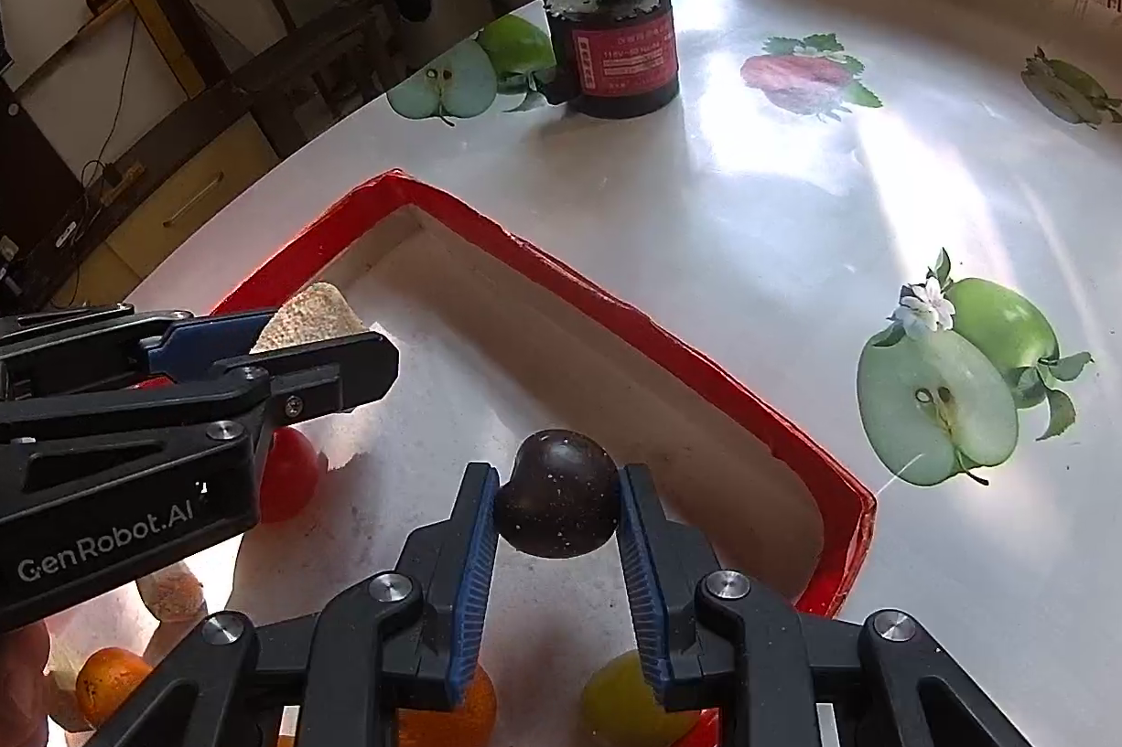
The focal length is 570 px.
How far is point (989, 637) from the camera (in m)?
0.103
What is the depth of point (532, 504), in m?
0.111
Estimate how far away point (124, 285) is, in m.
1.337
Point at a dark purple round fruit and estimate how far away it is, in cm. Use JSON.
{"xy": [555, 507], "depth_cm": 11.0}
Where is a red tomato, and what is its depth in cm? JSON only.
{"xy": [296, 466], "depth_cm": 15.6}
